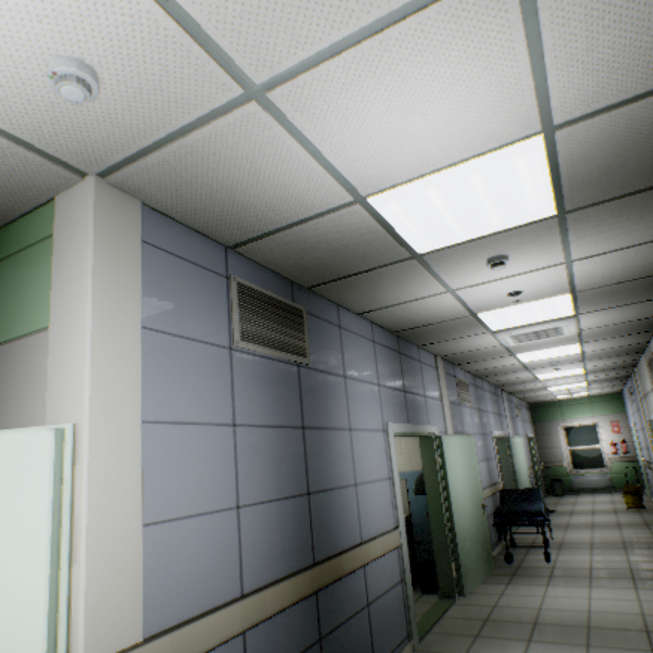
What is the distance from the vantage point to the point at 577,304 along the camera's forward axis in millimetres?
5362

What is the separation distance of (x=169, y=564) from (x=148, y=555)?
14 cm

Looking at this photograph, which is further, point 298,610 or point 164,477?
point 298,610

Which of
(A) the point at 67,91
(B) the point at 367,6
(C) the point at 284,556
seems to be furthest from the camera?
(C) the point at 284,556

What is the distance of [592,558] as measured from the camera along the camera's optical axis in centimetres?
736

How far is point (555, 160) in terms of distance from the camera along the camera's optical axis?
8.65ft

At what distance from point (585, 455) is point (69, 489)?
60.2 ft

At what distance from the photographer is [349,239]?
3283 millimetres

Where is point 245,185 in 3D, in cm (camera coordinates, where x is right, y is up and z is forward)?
(-43, 74, 257)

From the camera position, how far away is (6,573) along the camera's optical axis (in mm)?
1659

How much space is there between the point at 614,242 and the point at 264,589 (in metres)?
3.56

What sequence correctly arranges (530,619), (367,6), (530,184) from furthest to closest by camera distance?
(530,619) → (530,184) → (367,6)

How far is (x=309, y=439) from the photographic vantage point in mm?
3657

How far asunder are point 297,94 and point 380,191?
35.7 inches

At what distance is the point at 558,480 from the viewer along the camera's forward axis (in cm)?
1631

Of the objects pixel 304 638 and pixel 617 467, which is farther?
pixel 617 467

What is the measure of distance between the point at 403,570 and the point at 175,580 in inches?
120

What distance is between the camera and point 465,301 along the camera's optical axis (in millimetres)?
4876

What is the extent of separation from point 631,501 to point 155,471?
13.0 metres

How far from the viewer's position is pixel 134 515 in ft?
6.99

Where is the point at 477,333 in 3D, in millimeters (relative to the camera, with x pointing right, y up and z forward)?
(1967, -106, 6223)

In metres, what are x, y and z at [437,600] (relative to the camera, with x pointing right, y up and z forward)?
(1.40, -3.47, 5.85)

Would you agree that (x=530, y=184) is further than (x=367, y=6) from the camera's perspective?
Yes
